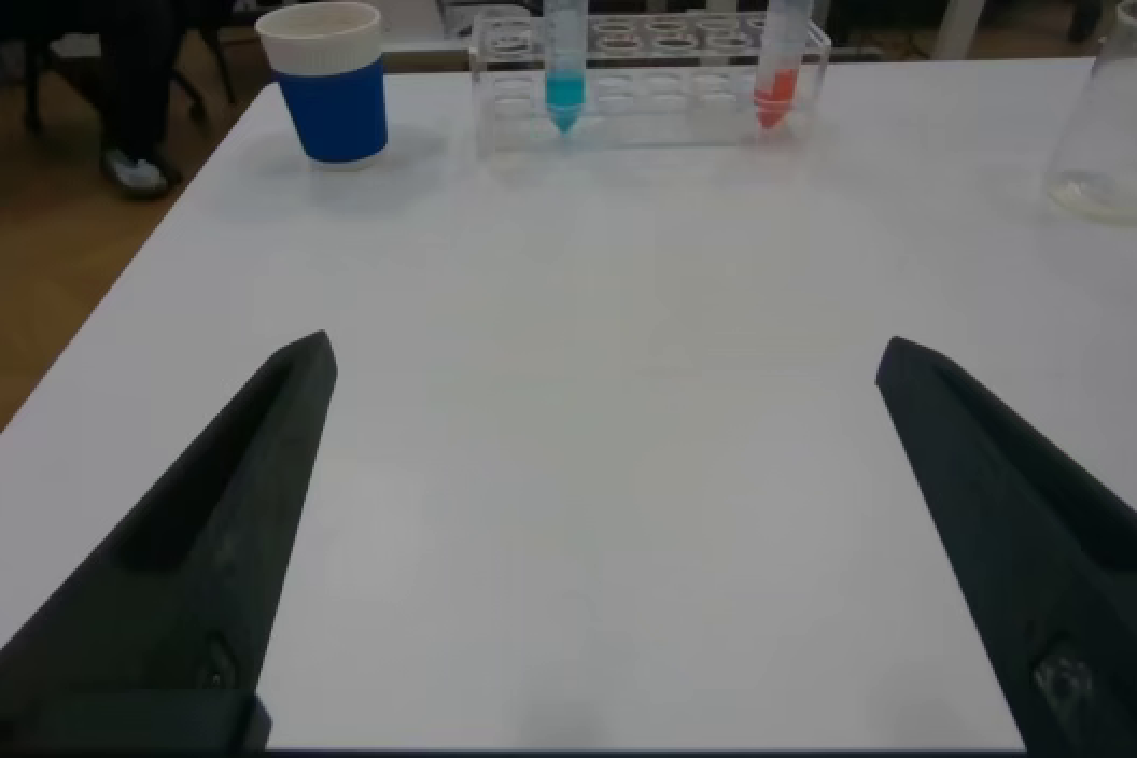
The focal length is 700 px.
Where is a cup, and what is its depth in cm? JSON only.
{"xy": [321, 97], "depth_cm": 43.9}
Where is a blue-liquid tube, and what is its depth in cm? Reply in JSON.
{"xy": [560, 97], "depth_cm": 47.2}
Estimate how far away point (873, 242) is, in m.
0.410
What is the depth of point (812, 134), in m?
0.515
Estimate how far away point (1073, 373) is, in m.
0.325
